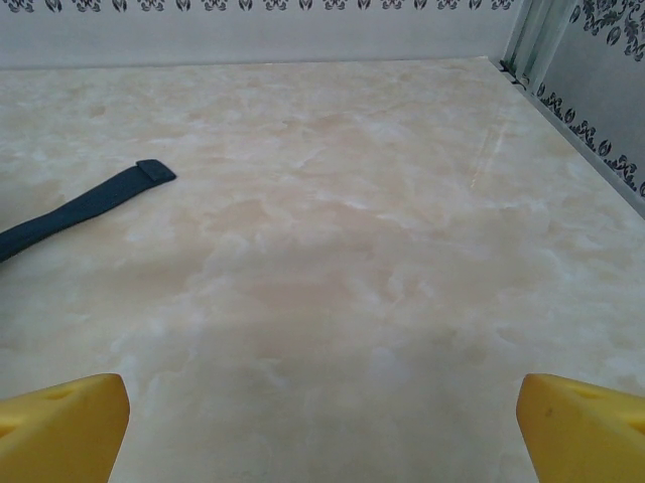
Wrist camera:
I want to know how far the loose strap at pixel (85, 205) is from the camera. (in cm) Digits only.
24.0
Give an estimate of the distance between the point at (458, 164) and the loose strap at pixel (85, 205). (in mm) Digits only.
249
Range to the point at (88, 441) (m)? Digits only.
0.079
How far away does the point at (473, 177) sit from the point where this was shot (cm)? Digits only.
27.3
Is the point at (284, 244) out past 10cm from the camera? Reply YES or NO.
YES
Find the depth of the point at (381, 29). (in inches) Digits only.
16.4
